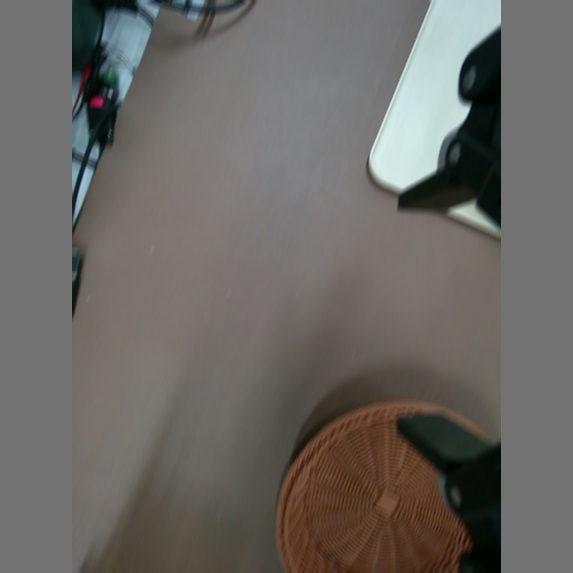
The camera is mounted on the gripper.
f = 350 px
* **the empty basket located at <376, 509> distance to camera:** 45.1 cm
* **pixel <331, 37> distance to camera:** 44.6 cm
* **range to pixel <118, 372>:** 45.0 cm
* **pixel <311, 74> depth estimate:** 44.7 cm
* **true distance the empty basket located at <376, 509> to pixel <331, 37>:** 61.8 cm
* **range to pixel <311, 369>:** 46.0 cm
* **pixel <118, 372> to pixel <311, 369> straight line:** 25.1 cm
